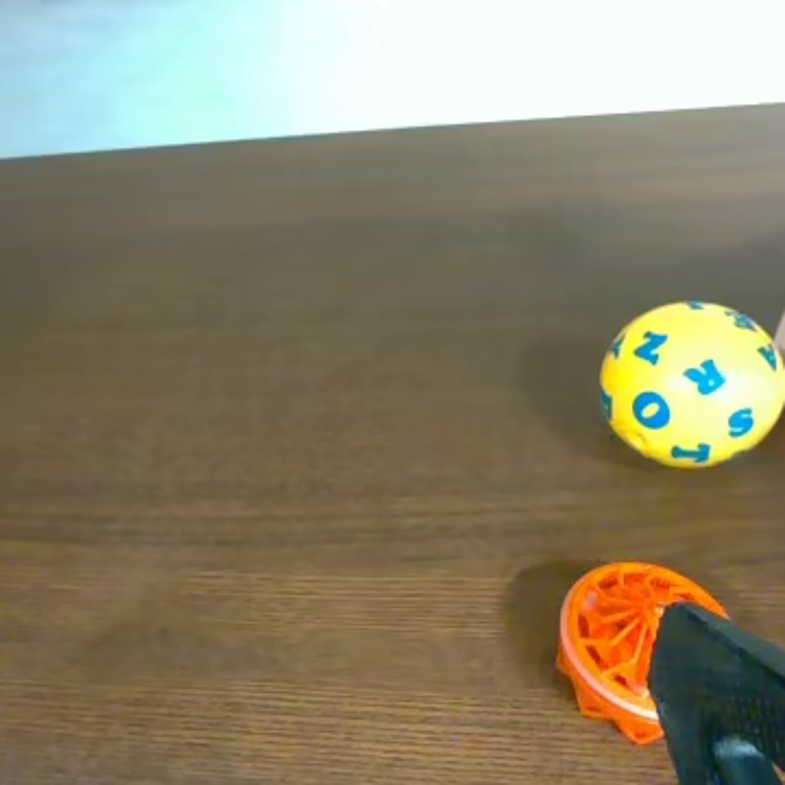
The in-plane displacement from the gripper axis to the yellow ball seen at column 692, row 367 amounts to 13.3cm right and 3.1cm down.
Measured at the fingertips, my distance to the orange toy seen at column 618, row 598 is 16.4cm.
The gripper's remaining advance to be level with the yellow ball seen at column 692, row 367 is 16.2cm.
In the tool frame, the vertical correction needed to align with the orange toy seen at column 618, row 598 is 8.6cm down.
